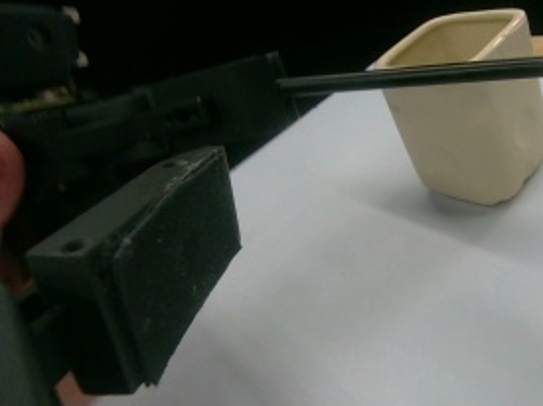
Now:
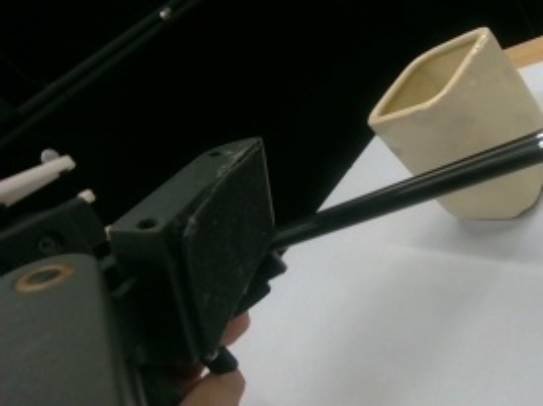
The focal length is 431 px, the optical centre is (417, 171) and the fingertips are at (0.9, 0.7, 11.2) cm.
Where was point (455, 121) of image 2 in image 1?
[469, 95]
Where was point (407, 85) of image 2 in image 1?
[420, 43]
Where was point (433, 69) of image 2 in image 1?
[449, 35]
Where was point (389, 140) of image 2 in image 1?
[391, 96]
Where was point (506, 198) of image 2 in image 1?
[491, 184]
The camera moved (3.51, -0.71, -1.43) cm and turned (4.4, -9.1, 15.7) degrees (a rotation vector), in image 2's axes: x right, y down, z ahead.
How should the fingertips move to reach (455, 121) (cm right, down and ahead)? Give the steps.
Same point in image 1: (469, 95)
Lens distortion: small
Corrected for the turn = (469, 95) rotated by (-4.4, 9.1, -15.7) degrees = (520, 106)
Parallax in x = 520 - 455 = 65 px
Pixels from centre = 520 - 417 = 103 px
Depth = (focal length * move right - pixels from centre * move ahead) / parallax = (431 * 3.51 - 103 * (-1.43)) / 65 = (1512.81 - (-147.29)) / 65 = 1660.1 / 65 = 25.5 cm
Right of the camera = (x - centre x) * depth / focal length = (455 - 417) * 25.5 / 431 = 2.2 cm
Down from the camera = (y - centre y) * depth / focal length = (121 - 171) * 25.5 / 431 = -3.0 cm
From the fingertips = (right, down, depth) - fingertips = (2.2, -3.0, 25.5) - (0.9, 0.7, 11.2) = (1.3, -3.7, 14.3) cm
Would the fingertips close on that exact spot? no
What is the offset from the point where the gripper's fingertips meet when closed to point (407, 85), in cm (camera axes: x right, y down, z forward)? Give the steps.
Same point in image 1: (420, 43)
Lens distortion: small
Corrected for the turn = (420, 43) rotated by (-4.4, 9.1, -15.7) degrees = (457, 72)
Parallax in x = 457 - 407 = 50 px
Pixels from centre = 457 - 417 = 40 px
Depth = (focal length * move right - pixels from centre * move ahead) / parallax = (431 * 3.51 - 40 * (-1.43)) / 50 = (1512.81 - (-57.2)) / 50 = 1570.01 / 50 = 31.4 cm
Right of the camera = (x - centre x) * depth / focal length = (407 - 417) * 31.4 / 431 = -0.7 cm
Down from the camera = (y - centre y) * depth / focal length = (85 - 171) * 31.4 / 431 = -6.3 cm
From the fingertips = (right, down, depth) - fingertips = (-0.7, -6.3, 31.4) - (0.9, 0.7, 11.2) = (-1.6, -7.0, 20.2) cm
Would the fingertips close on that exact spot? no
